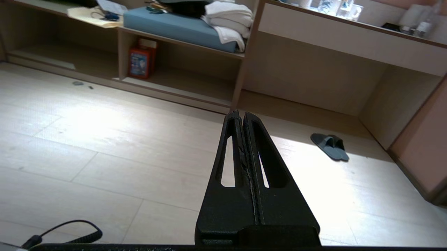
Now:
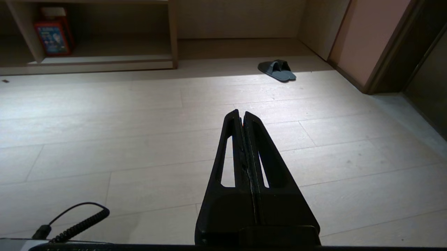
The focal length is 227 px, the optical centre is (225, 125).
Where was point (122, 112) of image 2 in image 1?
[171, 143]
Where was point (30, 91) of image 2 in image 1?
[105, 101]
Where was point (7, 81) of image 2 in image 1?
[92, 87]
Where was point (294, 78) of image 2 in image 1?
[346, 160]
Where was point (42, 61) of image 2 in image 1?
[123, 79]
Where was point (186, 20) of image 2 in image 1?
[253, 74]
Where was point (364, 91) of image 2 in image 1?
[428, 198]
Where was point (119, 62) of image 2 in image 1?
[183, 96]
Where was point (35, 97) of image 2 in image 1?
[107, 107]
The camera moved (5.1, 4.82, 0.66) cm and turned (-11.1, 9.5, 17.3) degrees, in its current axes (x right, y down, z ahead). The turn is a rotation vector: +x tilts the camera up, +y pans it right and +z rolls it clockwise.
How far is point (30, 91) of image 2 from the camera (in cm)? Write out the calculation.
In image 1: (105, 101)
Lens distortion: small
Without the rotation = (105, 101) rotated by (11.1, -9.5, -17.3) degrees = (39, 99)
Disparity in x = 39 - 30 = 9 px, too small to triangulate
Depth ≈ 123.6 cm
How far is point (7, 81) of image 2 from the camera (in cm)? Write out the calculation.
In image 1: (92, 87)
Lens distortion: small
Without the rotation = (92, 87) rotated by (11.1, -9.5, -17.3) degrees = (16, 88)
Disparity in x = 16 - 7 = 9 px, too small to triangulate
Depth ≈ 129.4 cm
